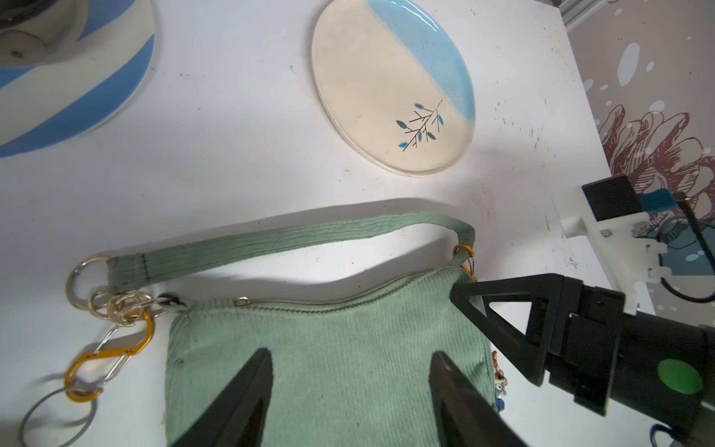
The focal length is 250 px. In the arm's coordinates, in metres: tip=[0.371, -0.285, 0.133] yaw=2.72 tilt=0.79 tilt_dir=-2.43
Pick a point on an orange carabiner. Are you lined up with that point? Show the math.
Orange carabiner: pixel (123, 352)
Where the gripper would land if it went straight down: (299, 322)
Offset right in the picture ≈ -0.107 m
Offset up in the picture ≈ -0.013 m
Picture right, in the arm's axes = (cos(yaw), sin(yaw)) = (cos(2.72), sin(2.72)) = (-0.912, 0.409)
Picture up, in the arm's axes = (-sin(yaw), cos(yaw)) = (-0.409, -0.912)
Move = offset right × picture right + offset up × picture up = -0.107 × (-0.912, 0.409) + (-0.013) × (-0.409, -0.912) = (0.103, -0.032) m
New position = tip + move = (0.371, -0.285) + (0.103, -0.032) = (0.474, -0.317) m
Distance to move = √(0.103² + (-0.032)²) = 0.108 m
Lined up (within 0.02 m)? 0.108 ≥ 0.02, so no
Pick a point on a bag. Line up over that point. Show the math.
Bag: pixel (351, 348)
Where the gripper would land if it went straight down: (299, 322)
Offset right in the picture ≈ 0.042 m
Offset up in the picture ≈ -0.021 m
Picture right, in the arm's axes = (cos(yaw), sin(yaw)) = (cos(2.72), sin(2.72)) = (-0.912, 0.409)
Picture up, in the arm's axes = (-sin(yaw), cos(yaw)) = (-0.409, -0.912)
Move = offset right × picture right + offset up × picture up = 0.042 × (-0.912, 0.409) + (-0.021) × (-0.409, -0.912) = (-0.030, 0.036) m
New position = tip + move = (0.371, -0.285) + (-0.030, 0.036) = (0.341, -0.249) m
Distance to move = √((-0.030)² + 0.036²) = 0.047 m
Lined up already (within 0.02 m)? 0.047 ≥ 0.02, so no
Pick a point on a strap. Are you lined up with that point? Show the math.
Strap: pixel (137, 270)
Where the gripper would land if it went straight down: (299, 322)
Offset right in the picture ≈ -0.106 m
Offset up in the picture ≈ 0.035 m
Picture right, in the arm's axes = (cos(yaw), sin(yaw)) = (cos(2.72), sin(2.72)) = (-0.912, 0.409)
Picture up, in the arm's axes = (-sin(yaw), cos(yaw)) = (-0.409, -0.912)
Move = offset right × picture right + offset up × picture up = -0.106 × (-0.912, 0.409) + 0.035 × (-0.409, -0.912) = (0.082, -0.075) m
New position = tip + move = (0.371, -0.285) + (0.082, -0.075) = (0.453, -0.360) m
Distance to move = √(0.082² + (-0.075)²) = 0.111 m
Lined up (within 0.02 m)? 0.111 ≥ 0.02, so no
